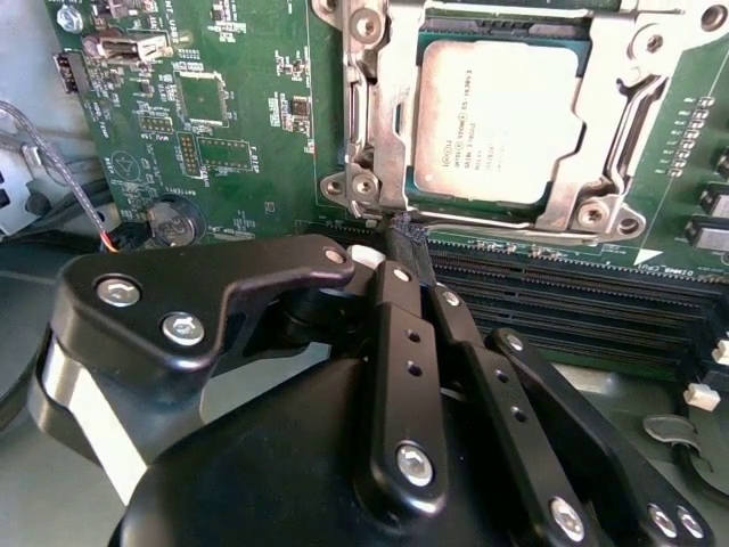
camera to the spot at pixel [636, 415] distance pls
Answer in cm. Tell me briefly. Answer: 16.1 centimeters from the camera.
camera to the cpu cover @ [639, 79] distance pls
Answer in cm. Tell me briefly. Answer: 11.2 centimeters from the camera.
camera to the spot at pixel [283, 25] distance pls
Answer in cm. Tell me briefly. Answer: 12.9 centimeters from the camera.
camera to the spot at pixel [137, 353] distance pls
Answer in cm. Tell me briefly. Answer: 6.7 centimeters from the camera.
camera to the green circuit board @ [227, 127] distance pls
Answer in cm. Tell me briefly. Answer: 15.2 centimeters from the camera.
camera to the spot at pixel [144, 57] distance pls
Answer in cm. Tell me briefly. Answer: 13.1 centimeters from the camera.
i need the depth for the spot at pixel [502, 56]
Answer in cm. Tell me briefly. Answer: That's 11.2 centimeters.
